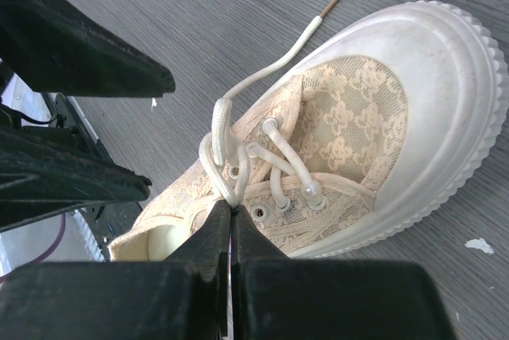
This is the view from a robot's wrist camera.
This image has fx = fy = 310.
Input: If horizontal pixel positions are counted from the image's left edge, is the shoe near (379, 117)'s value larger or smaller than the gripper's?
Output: larger
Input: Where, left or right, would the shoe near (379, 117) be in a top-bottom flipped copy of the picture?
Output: right
